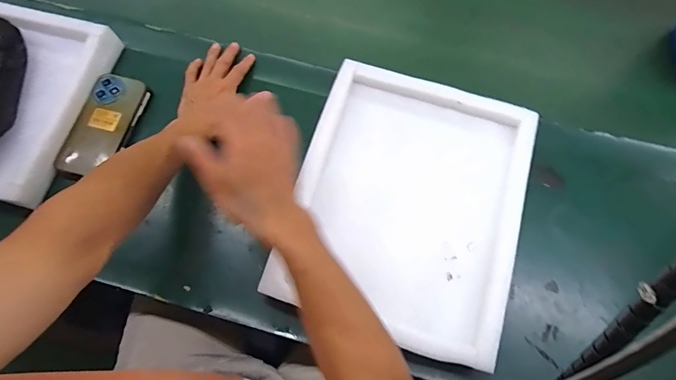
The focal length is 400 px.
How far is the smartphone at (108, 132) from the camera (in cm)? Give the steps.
Edge pixels: (128, 77), (75, 178)
True size parallel to the image plane ≈ 16.3 cm
Size in the image = √((128 - 75)² + (178 - 77)²) = 114 px
Depth = focal length × true size / size in the image = 400 × 16.3 / 114 = 57.2 cm
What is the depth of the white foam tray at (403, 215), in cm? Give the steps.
Edge pixels: (470, 93), (399, 347)
True size parallel to the image plane ≈ 34.6 cm
Size in the image = √((470 - 399)² + (347 - 93)²) = 264 px
Depth = focal length × true size / size in the image = 400 × 34.6 / 264 = 52.4 cm
